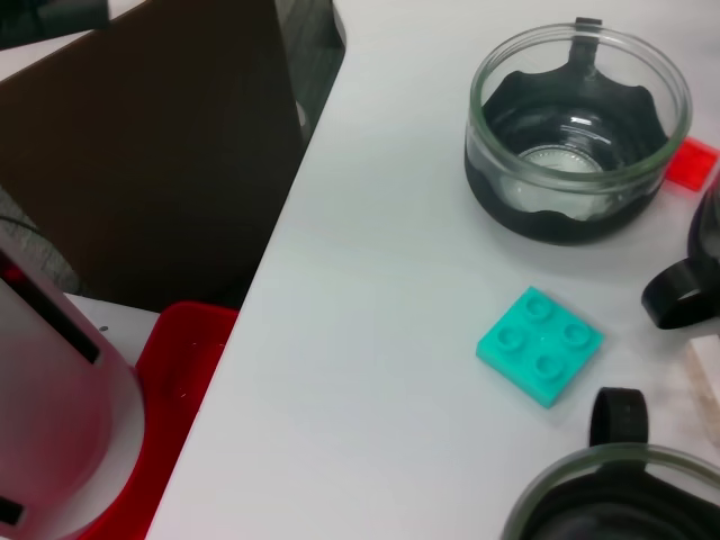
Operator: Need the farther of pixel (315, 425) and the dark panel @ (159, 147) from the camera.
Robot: The dark panel @ (159, 147)
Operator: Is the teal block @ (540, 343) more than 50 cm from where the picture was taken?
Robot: No
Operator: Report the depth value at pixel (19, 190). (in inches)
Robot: 29.5 in
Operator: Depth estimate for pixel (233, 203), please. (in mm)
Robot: 990 mm
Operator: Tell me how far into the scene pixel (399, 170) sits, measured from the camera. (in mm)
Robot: 286 mm
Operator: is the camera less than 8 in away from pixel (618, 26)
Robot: No
